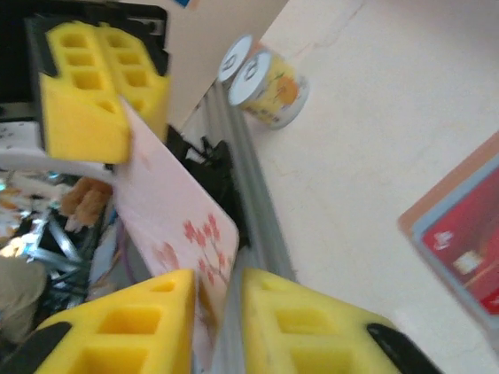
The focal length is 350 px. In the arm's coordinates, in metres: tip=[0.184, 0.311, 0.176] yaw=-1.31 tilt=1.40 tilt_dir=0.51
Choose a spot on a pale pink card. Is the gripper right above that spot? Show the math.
Pale pink card: pixel (178, 228)
Going straight down, the gripper lands at: (218, 285)
Error right in the picture ≈ -0.004 m
Error up in the picture ≈ 0.017 m
Picture right, in the arm's axes = (cos(yaw), sin(yaw)) = (cos(-1.31), sin(-1.31)) = (0.258, -0.966)
Picture up, in the arm's axes = (-sin(yaw), cos(yaw)) = (0.966, 0.258)
Move = error right * picture right + error up * picture up = -0.004 * (0.258, -0.966) + 0.017 * (0.966, 0.258) = (0.015, 0.008) m
New position = tip + move = (0.184, 0.311) + (0.015, 0.008) = (0.199, 0.319) m
Length of the move = sqrt(0.015^2 + 0.008^2) = 0.017 m
Lined up (within 0.02 m)? 0.017 < 0.02, so yes
